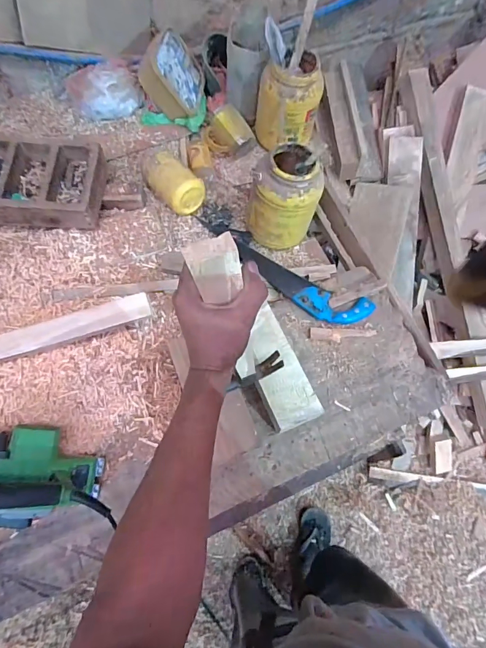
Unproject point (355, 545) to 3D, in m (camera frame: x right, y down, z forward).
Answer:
(0.396, 0.778, 1.311)

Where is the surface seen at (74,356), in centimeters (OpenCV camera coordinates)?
(-33.8, 6.5, 74.8)

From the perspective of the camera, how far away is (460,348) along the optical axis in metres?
1.084

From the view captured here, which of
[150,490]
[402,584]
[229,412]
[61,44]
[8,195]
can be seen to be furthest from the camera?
[402,584]

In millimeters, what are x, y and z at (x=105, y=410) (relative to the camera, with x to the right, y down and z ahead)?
(-269, 170, 731)

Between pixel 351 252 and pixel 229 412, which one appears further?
pixel 351 252

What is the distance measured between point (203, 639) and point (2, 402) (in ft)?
3.337

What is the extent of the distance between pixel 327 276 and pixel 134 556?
2.367 ft

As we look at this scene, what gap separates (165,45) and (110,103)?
7.71 inches

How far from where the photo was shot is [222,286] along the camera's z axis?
1.168 feet

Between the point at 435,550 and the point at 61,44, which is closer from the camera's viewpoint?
the point at 61,44

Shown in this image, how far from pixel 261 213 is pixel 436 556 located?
131.7cm

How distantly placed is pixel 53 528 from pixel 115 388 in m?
0.261

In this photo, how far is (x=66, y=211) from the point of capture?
77.8 centimetres

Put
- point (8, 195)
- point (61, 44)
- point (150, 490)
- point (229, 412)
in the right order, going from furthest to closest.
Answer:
point (61, 44)
point (8, 195)
point (229, 412)
point (150, 490)

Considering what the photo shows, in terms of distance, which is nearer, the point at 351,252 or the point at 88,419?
the point at 88,419

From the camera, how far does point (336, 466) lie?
42.89 inches

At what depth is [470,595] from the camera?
126.2 centimetres

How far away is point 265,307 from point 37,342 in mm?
446

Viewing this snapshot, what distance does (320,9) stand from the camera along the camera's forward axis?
1.129m

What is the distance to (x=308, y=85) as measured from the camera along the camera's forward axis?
2.843ft

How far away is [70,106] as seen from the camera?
98.8 centimetres

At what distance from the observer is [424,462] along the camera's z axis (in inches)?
53.39
